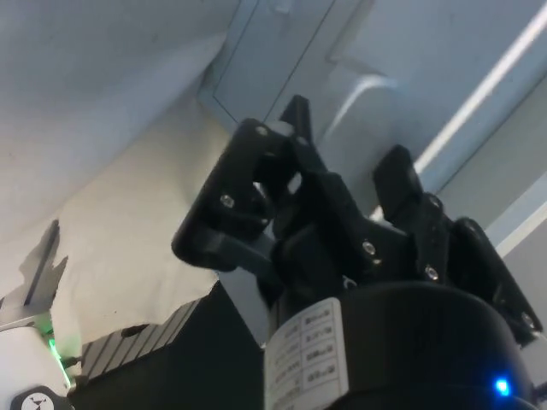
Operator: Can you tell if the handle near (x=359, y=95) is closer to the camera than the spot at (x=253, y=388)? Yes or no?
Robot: Yes.
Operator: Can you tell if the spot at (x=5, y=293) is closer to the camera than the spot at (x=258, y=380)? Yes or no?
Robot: Yes.
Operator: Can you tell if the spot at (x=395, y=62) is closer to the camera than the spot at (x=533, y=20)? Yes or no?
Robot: No.
